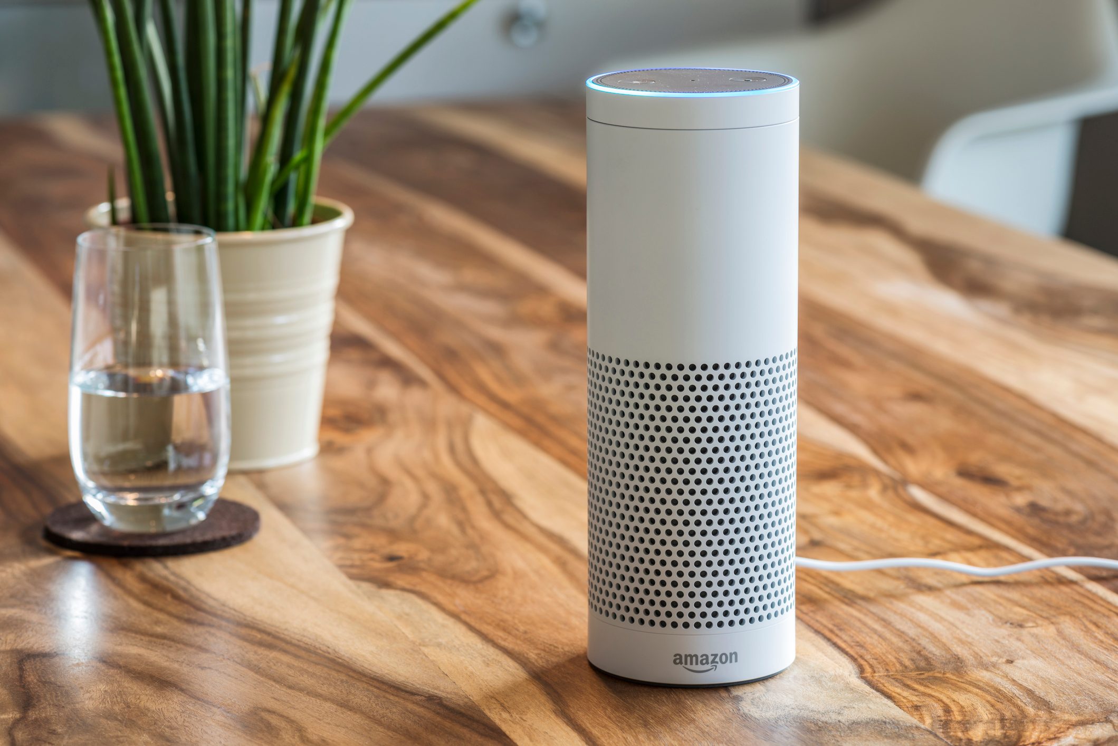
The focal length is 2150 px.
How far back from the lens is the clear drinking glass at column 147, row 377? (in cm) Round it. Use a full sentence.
Measured from the camera, the clear drinking glass at column 147, row 377 is 98 centimeters away.
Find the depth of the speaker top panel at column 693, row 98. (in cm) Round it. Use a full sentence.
The speaker top panel at column 693, row 98 appears at a camera distance of 80 centimeters.
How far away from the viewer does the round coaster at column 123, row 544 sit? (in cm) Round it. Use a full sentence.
Looking through the camera, the round coaster at column 123, row 544 is about 98 centimeters away.
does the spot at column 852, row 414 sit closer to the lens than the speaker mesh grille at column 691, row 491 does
nope
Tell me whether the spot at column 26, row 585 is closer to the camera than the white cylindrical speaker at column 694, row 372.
nope
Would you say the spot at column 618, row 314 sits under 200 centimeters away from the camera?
yep
